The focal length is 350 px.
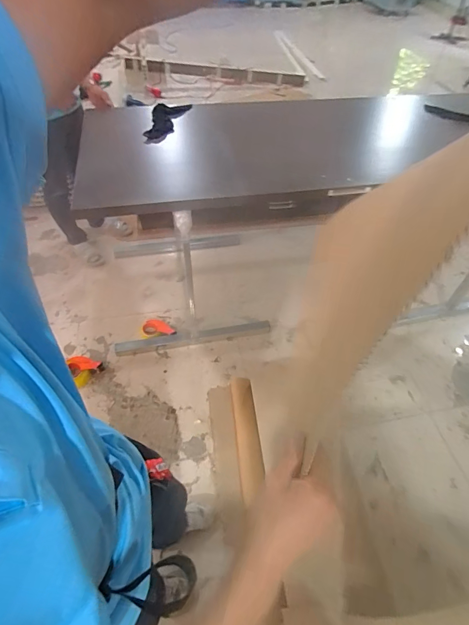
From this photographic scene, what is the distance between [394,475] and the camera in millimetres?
1398

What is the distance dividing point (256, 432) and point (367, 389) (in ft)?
1.860

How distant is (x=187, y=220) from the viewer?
47.31 inches

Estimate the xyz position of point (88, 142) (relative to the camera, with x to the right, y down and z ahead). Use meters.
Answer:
(-0.693, -0.806, 1.653)

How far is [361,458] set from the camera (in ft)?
4.678

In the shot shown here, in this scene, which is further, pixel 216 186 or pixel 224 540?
pixel 216 186

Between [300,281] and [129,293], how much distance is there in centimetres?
99.2

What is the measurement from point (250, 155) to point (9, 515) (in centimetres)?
146.7

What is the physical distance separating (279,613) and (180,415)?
0.772 metres

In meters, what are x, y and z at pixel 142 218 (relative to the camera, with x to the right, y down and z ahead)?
(-0.599, -0.612, 2.261)

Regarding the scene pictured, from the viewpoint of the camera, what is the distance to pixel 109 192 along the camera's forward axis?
1757 mm

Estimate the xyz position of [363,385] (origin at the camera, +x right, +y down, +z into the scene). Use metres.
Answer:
(0.609, 0.344, 1.634)

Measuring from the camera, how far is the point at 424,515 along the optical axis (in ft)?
4.237

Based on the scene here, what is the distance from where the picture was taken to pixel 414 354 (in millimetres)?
1774

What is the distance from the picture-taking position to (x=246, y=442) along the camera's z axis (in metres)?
1.472

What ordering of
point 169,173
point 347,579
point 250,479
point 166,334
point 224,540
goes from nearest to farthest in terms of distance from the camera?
point 347,579 < point 224,540 < point 250,479 < point 169,173 < point 166,334

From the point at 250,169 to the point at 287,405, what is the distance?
1.032 m

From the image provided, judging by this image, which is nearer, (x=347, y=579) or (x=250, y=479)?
(x=347, y=579)

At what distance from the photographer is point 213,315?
1.910 metres

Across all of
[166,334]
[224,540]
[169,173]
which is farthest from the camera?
[166,334]

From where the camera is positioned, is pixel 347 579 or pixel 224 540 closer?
pixel 347 579

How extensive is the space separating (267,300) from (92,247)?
1.115m

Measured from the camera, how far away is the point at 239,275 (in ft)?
6.831
